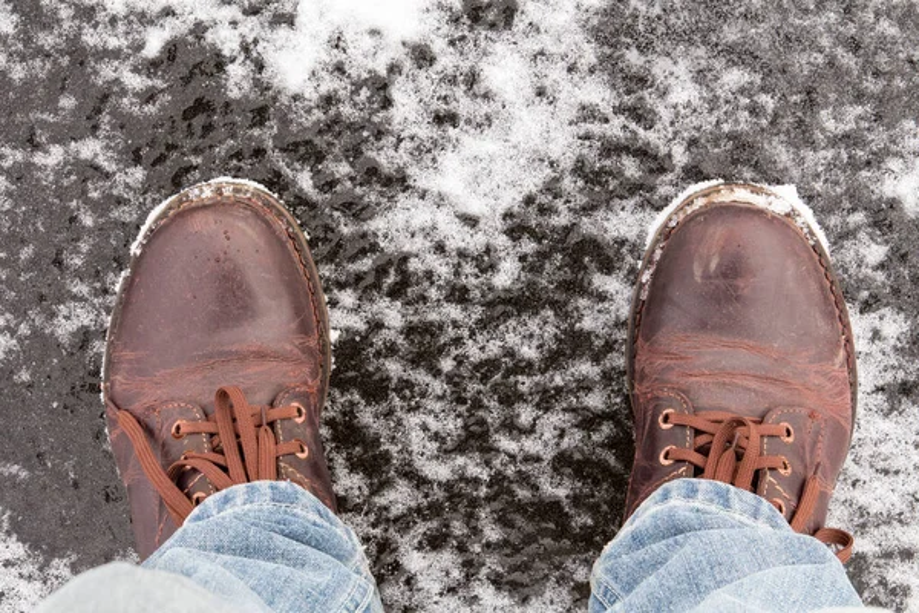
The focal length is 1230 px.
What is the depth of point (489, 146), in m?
0.604
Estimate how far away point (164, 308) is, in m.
0.595
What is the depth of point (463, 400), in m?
0.613
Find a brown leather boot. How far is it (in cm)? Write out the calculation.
Location: (216, 357)
Opposite edges: (146, 557), (238, 183)
Apparent span = √((238 − 146)² + (557 − 183)²) = 385 px
Real span ≈ 18.6 cm
Distance from the camera = focal length × real span ÷ apparent span = 1230 × 18.6 ÷ 385 = 59.4 cm
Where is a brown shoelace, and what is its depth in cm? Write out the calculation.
Location: (227, 439)
Opposite edges: (141, 468), (305, 417)
Apparent span = √((305 − 141)² + (468 − 417)²) = 172 px
Real span ≈ 8.1 cm
Distance from the camera = focal length × real span ÷ apparent span = 1230 × 8.1 ÷ 172 = 57.9 cm
